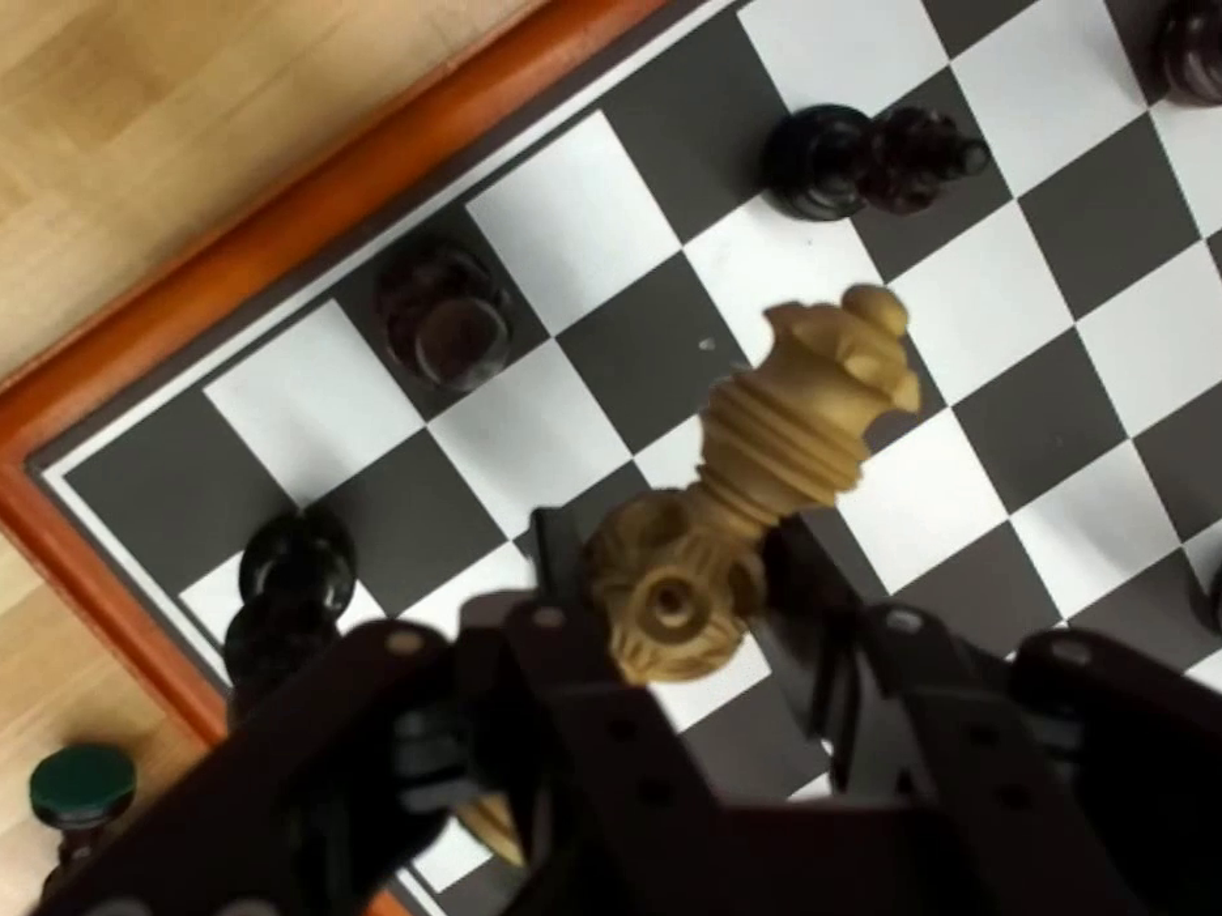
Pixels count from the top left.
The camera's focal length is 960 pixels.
Q1. How far does the chessboard @ (x=1111, y=276) sit from the dark pawn @ (x=850, y=161)?
(1) 18.3 cm (2) 34.3 cm (3) 9.8 cm (4) 5.2 cm
A1. (3) 9.8 cm

Q2. depth check: the chessboard vs the dark pawn @ (x=850, y=161), which is farther
(1) the dark pawn (2) the chessboard
A2. (2) the chessboard

Q3. Set the gripper width for the green disc @ (x=84, y=782): how wide is it?
(1) 2.7 cm (2) 1.5 cm (3) 0.8 cm
A3. (1) 2.7 cm

Q4. Range to the green disc @ (x=84, y=782)?
(1) 12.5 cm (2) 26.1 cm
A4. (2) 26.1 cm

